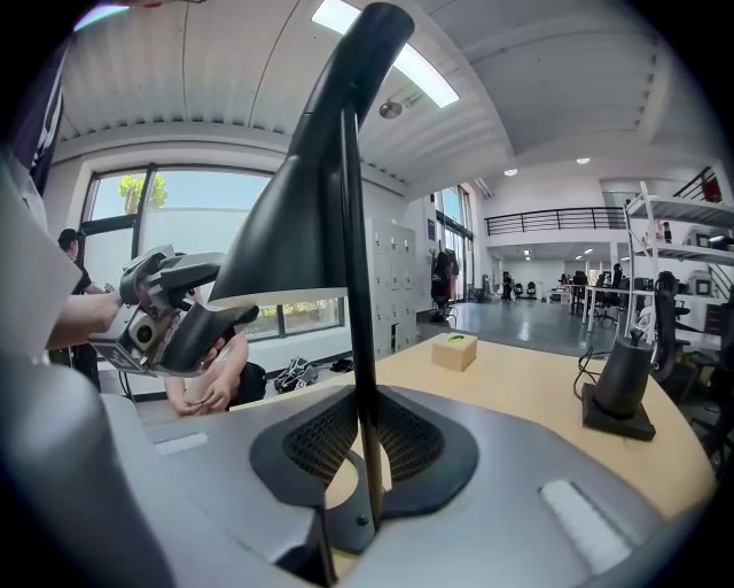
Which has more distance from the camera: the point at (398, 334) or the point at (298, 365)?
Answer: point at (398, 334)
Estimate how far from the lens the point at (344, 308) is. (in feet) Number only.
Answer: 9
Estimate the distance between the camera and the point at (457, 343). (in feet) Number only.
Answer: 2
